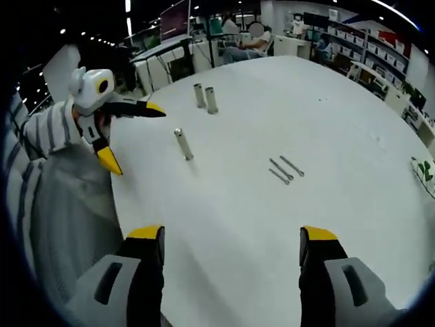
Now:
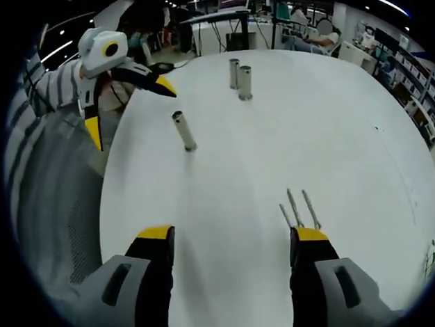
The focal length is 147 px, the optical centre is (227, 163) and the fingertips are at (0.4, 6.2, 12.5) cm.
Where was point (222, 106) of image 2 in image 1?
[198, 123]
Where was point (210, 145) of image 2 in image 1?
[204, 152]
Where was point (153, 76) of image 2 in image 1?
[142, 103]
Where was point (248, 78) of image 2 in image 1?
[212, 96]
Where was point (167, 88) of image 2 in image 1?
[158, 110]
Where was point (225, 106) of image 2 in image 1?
[200, 122]
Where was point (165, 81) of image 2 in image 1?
[153, 105]
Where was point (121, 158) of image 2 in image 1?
[128, 184]
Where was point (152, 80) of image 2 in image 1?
[142, 106]
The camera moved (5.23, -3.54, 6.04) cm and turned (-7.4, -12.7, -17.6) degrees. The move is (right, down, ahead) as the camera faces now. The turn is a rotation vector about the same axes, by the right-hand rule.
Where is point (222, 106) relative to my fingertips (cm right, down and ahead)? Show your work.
In image 1: (198, 123)
Lens distortion: small
With the camera's turn undone = (198, 123) rotated by (7.4, 12.7, 17.6) degrees = (247, 100)
Shift in x = 247 - 222 = 25 px
Pixels from centre = 247 - 227 = 20 px
Depth = (focal length * move right - pixels from centre * move ahead) / shift = (147 * 5.23 - 20 * 6.04) / 25 = (768.81 - 120.8) / 25 = 648.01 / 25 = 25.9 cm
Right of the camera ~ -1.0 cm
Down from the camera ~ -10.6 cm
Offset = (right, down, depth) - fingertips = (-1.0, -10.6, 25.9) - (0.4, 6.2, 12.5) = (-1.4, -16.8, 13.4) cm
Is that point where the fingertips would close? no
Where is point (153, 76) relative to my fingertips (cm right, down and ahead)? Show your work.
In image 1: (142, 103)
Lens distortion: too large to triangulate
Depth by eye ~ 19.9 cm
Right of the camera ~ -12.9 cm
Down from the camera ~ -15.2 cm
Offset = (right, down, depth) - fingertips = (-12.9, -15.2, 19.9) - (0.4, 6.2, 12.5) = (-13.3, -21.4, 7.4) cm
Is that point where the fingertips would close? no
